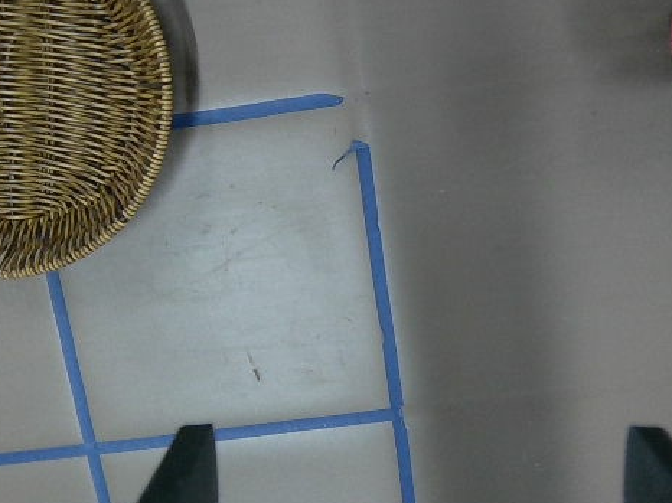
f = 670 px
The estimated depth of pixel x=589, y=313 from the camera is 48 centimetres.
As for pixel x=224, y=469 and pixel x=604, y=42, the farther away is pixel x=224, y=469.
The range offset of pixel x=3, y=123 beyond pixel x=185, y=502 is 34 centimetres.
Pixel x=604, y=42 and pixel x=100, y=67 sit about 34 centimetres from each other.
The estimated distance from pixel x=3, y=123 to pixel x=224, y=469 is 30 centimetres.
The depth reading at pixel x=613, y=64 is 44 centimetres.
